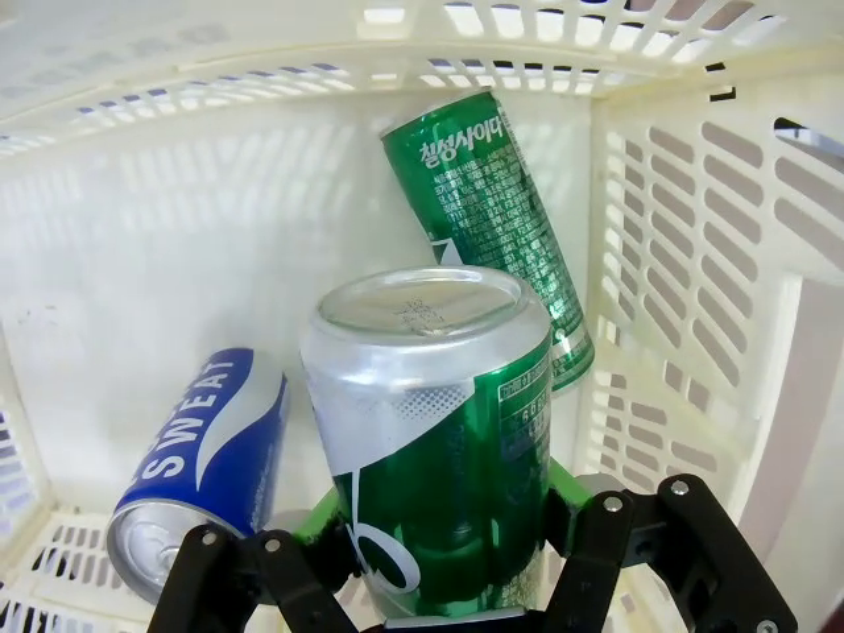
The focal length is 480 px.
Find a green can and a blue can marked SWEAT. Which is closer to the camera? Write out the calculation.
Green can: pixel (435, 422), depth ≈ 9.0 cm
Blue can marked SWEAT: pixel (198, 476), depth ≈ 13.2 cm
Comparison: 9.0 < 13.2
Closer to the camera: green can
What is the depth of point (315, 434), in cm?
25.4
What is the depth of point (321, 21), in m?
0.097
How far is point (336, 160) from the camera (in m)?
0.214
